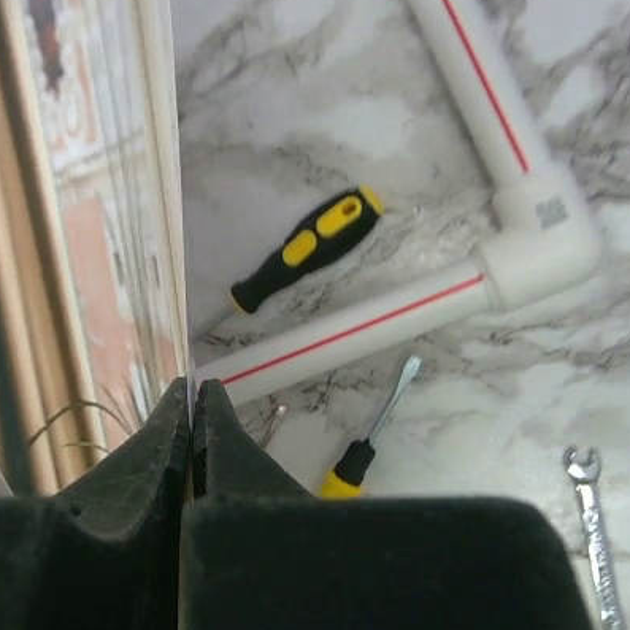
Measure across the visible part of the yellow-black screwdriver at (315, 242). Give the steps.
True span: about 10.8 cm
Opposite edges: (207, 324), (377, 196)
Apparent span = sqrt((377 - 207)^2 + (324 - 196)^2) = 213 px
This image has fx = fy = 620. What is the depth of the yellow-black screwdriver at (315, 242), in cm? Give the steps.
Depth = focal length * true span / apparent span = 620 * 10.8 / 213 = 31.4 cm
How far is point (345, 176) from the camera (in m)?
0.309
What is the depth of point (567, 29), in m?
0.280
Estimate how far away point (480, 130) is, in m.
0.264
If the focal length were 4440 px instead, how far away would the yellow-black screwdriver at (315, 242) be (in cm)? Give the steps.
Depth = focal length * true span / apparent span = 4440 * 10.8 / 213 = 225.1 cm
